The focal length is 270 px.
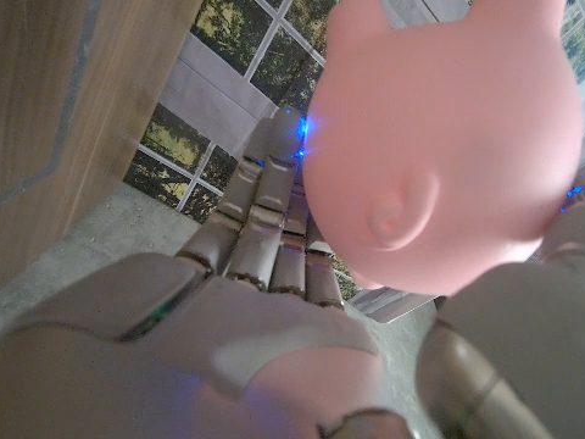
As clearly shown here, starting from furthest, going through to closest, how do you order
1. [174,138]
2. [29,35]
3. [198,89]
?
1. [174,138]
2. [198,89]
3. [29,35]

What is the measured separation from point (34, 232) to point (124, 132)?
0.611ft

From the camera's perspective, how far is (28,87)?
26.3 cm

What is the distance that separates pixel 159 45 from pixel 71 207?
0.912 ft

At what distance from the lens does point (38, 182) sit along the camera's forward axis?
0.36 m

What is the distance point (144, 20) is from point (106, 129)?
0.16 metres

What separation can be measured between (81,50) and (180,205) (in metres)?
0.44

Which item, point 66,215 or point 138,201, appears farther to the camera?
point 138,201

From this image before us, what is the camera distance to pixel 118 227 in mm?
620

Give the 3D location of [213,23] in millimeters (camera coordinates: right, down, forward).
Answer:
(-126, -301, 490)

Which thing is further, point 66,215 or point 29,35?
point 66,215

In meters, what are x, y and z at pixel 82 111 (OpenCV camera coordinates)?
(-0.235, -0.113, 0.356)

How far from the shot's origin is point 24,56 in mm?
241

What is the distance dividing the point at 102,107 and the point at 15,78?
0.504 ft

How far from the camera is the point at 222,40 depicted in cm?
50.4

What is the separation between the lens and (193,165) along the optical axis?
25.77 inches

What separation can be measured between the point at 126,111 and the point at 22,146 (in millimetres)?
186

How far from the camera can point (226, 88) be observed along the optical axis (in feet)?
1.80

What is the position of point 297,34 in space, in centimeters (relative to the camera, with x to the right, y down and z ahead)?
(1.3, -29.2, 48.0)

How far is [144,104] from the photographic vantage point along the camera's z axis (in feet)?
1.68

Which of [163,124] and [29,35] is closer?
[29,35]

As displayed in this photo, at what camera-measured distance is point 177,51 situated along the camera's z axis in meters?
0.51

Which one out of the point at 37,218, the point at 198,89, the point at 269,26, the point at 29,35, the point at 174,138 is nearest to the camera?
the point at 29,35
